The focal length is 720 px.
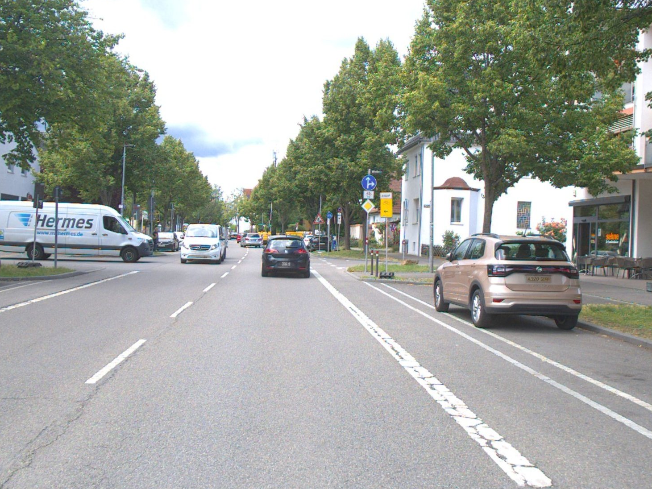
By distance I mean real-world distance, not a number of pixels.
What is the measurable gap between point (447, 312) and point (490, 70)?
874cm

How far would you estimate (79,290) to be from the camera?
58.3ft

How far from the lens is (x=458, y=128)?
23149mm

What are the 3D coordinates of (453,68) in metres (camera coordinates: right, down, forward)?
(3.94, -5.19, 22.33)

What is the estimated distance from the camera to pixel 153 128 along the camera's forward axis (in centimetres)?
4136

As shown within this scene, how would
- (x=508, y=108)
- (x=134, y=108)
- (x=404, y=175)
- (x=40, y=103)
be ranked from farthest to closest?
(x=404, y=175) → (x=134, y=108) → (x=40, y=103) → (x=508, y=108)

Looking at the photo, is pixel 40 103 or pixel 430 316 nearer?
pixel 430 316

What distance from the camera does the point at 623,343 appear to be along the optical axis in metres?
11.0

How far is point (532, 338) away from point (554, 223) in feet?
126

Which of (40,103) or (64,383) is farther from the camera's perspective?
(40,103)

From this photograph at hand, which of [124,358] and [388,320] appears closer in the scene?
[124,358]

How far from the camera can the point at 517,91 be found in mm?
22435

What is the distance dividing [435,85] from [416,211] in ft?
102

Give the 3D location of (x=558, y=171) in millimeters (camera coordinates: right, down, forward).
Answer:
(7153, -2124, 22406)

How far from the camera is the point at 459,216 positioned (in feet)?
162

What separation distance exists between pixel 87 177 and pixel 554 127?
27.1m

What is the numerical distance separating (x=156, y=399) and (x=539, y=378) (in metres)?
4.13

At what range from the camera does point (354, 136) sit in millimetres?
47364

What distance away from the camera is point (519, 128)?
69.7 feet

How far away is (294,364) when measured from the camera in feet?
27.7

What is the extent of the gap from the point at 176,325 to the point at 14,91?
457 inches

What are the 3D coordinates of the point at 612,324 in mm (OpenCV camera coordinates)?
(5055, 1342, 12936)

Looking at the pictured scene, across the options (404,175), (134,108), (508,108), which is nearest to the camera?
(508,108)
